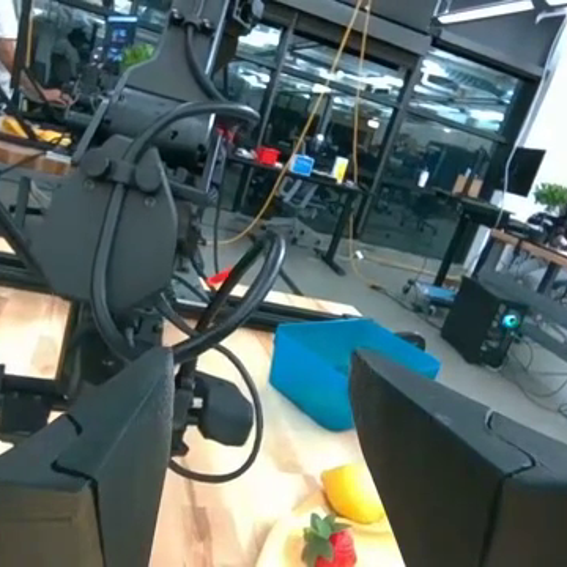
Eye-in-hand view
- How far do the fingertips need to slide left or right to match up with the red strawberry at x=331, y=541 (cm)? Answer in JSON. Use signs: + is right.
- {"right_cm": 6.0}
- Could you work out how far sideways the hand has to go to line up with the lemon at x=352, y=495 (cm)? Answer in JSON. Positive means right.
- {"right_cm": 8.9}
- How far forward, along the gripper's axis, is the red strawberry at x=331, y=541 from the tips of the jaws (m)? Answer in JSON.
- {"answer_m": 0.163}
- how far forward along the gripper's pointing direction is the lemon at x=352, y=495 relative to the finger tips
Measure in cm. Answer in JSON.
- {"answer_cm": 22.3}
